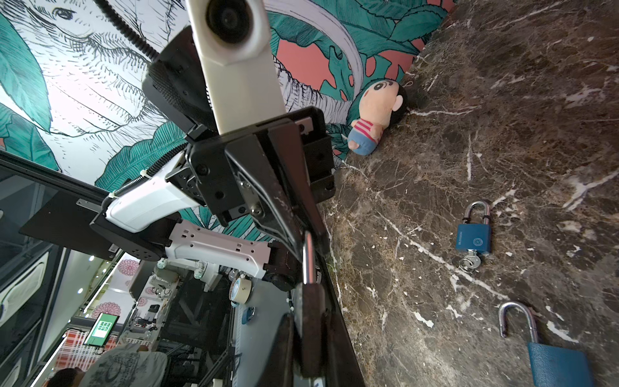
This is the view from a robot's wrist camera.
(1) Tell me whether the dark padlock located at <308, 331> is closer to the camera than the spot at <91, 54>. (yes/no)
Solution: yes
